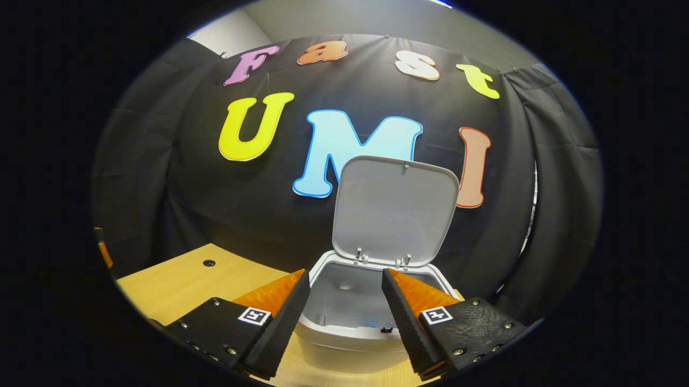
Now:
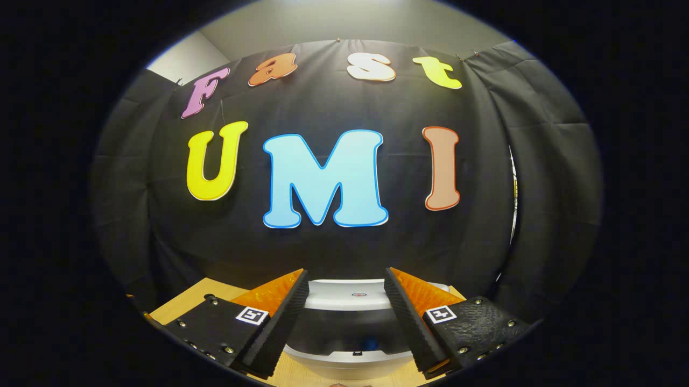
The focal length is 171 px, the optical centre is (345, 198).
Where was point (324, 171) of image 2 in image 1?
[364, 148]
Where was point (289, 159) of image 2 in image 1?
[331, 132]
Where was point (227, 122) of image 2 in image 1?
[272, 92]
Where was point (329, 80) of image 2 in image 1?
[377, 70]
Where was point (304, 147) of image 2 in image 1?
[348, 123]
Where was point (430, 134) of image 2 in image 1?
[466, 134]
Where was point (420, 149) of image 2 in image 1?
[455, 145]
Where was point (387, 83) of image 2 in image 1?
[431, 82]
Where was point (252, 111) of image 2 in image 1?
[298, 86]
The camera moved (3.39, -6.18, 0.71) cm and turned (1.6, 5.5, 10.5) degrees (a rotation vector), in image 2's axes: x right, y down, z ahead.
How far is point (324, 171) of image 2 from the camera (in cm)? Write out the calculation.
In image 1: (364, 148)
Lens distortion: too large to triangulate
Estimated depth: about 43.9 cm
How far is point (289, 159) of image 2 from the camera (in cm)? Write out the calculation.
In image 1: (331, 132)
Lens distortion: too large to triangulate
Estimated depth: about 44.0 cm
